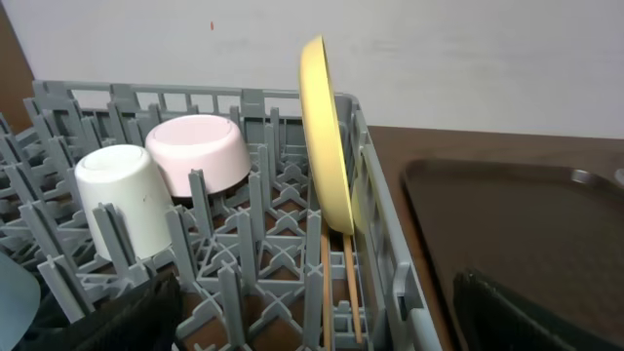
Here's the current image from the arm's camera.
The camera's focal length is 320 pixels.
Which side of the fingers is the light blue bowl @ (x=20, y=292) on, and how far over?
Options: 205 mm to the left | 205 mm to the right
205 mm to the left

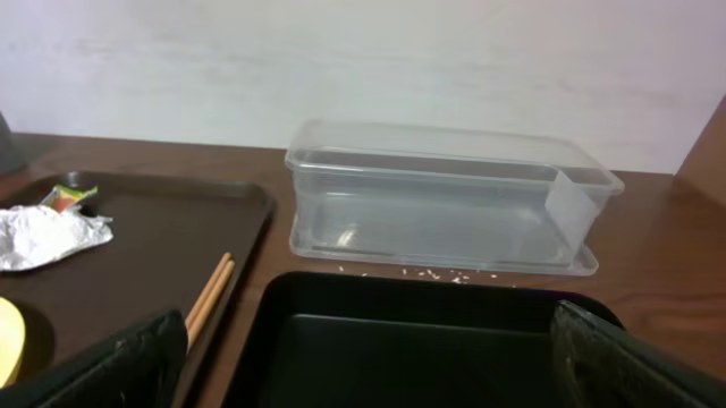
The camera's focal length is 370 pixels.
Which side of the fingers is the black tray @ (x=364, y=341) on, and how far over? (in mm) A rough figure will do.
3 mm to the right

